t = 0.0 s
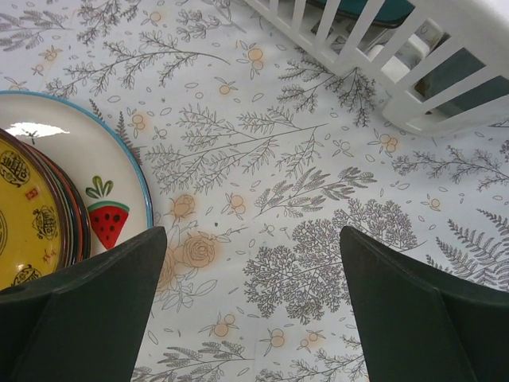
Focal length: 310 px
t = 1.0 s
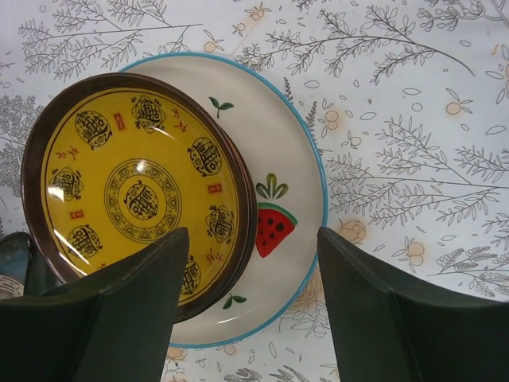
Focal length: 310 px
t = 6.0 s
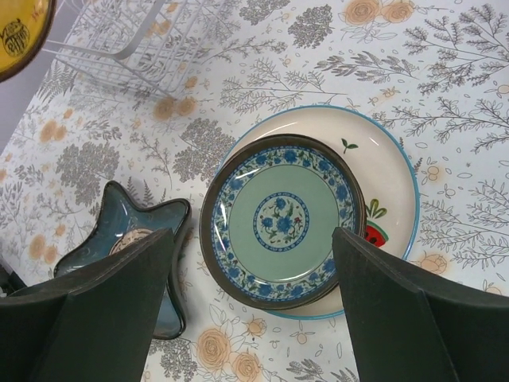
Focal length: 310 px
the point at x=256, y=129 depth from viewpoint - 13.4 in
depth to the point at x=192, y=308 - 13.6 in
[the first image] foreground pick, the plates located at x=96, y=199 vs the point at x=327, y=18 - The point at x=327, y=18
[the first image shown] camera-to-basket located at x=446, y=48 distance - 6.1 in
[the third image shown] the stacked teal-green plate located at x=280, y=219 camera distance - 11.1 in
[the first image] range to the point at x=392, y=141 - 10.8 in
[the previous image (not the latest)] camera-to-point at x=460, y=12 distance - 7.8 in
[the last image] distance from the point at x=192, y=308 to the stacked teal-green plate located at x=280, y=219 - 6.0 in
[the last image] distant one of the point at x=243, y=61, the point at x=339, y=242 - The point at x=243, y=61
